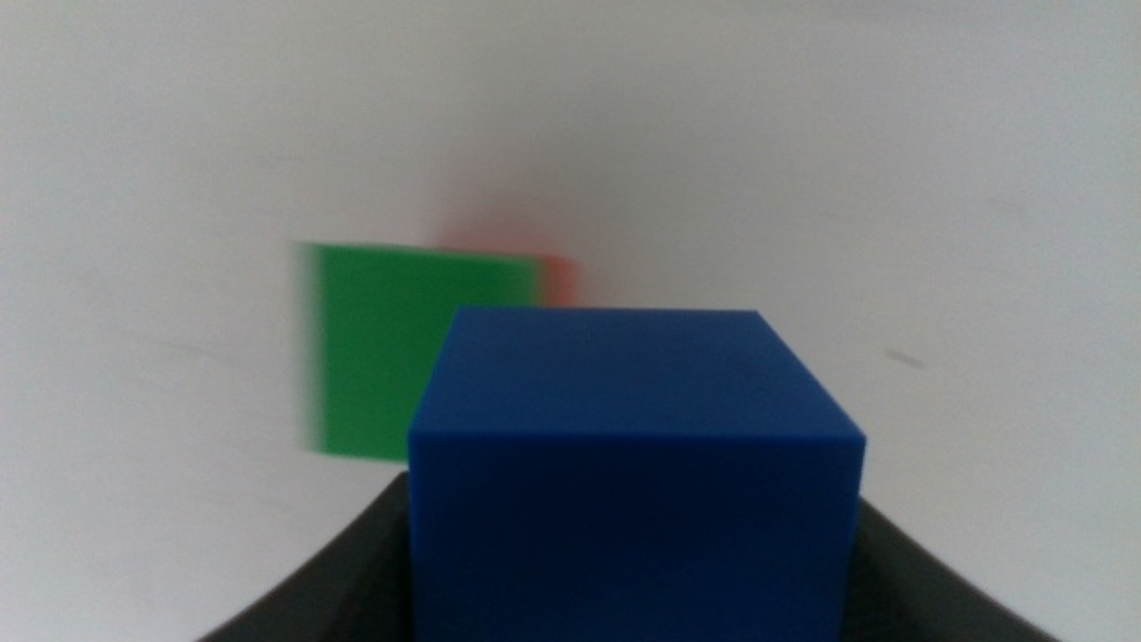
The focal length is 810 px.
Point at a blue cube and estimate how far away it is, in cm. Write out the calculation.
Position in the image: (635, 448)
Edge pixels: (410, 475), (860, 475)
Size in the image = 860 - 410 = 450 px
True size ~ 5.5 cm
Distance = focal length * true size / size in the image = 810 * 5.5 / 450 = 9.9 cm
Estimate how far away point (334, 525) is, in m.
0.301
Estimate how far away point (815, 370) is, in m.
0.281
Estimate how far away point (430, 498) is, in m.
0.097
